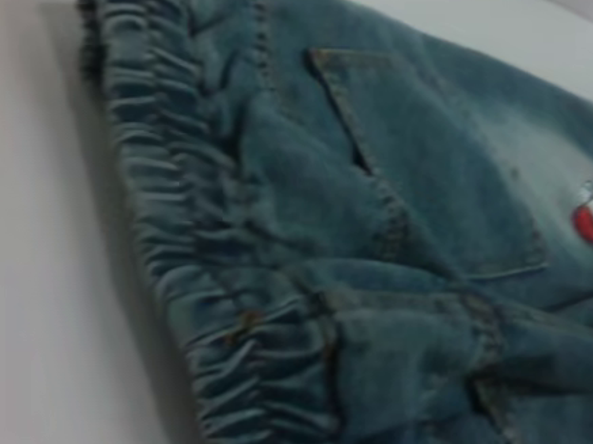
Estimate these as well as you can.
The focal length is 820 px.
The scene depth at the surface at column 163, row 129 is 284 mm.
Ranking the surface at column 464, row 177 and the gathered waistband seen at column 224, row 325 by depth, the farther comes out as the surface at column 464, row 177.
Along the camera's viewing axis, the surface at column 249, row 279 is 264 mm out.
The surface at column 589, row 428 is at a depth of 386 mm.
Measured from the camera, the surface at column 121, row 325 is 254 mm away.
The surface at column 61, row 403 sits 227 mm from the camera.
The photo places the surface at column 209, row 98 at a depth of 311 mm.
